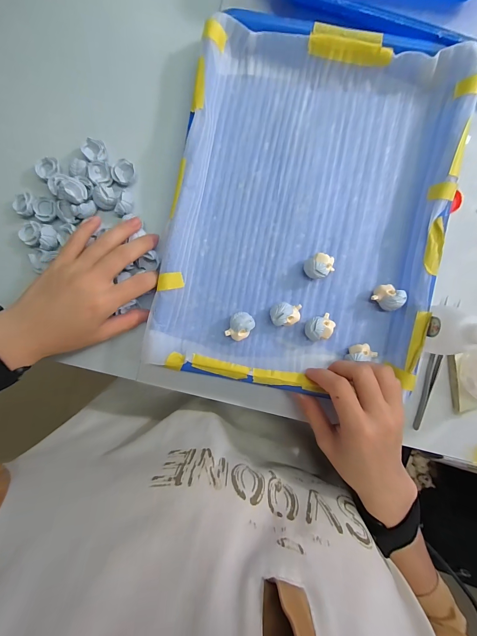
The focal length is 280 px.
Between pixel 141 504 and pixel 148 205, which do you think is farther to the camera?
pixel 148 205

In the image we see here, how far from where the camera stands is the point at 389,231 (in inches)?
11.24

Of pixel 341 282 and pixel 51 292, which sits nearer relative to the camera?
pixel 51 292

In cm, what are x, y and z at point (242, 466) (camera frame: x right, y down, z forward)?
(0.3, 13.3, 25.4)

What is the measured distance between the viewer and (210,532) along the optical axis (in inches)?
7.40

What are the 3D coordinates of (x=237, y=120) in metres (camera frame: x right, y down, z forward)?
(-0.001, -0.199, 0.287)

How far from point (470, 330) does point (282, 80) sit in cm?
28.9

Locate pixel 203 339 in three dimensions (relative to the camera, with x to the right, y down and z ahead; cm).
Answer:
(-3.5, 2.2, 28.6)

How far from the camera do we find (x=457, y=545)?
1.492 feet

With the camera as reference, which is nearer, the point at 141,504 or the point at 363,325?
the point at 141,504

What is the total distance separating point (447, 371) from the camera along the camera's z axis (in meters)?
0.29

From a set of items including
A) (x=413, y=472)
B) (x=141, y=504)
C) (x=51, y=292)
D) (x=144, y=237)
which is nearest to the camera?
(x=141, y=504)

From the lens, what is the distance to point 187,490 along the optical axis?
213 millimetres

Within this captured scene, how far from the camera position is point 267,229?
0.942ft

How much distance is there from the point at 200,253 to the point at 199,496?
21.4 cm

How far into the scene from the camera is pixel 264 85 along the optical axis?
0.938 ft

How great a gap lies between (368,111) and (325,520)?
0.38 meters

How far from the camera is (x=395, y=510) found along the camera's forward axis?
9.51 inches

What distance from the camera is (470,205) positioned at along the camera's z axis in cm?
28.7

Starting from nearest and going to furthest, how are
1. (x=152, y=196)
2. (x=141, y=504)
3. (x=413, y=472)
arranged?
(x=141, y=504) → (x=152, y=196) → (x=413, y=472)

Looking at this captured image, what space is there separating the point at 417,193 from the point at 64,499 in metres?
0.41

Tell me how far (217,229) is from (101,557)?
0.895 feet

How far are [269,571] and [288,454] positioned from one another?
0.533 ft
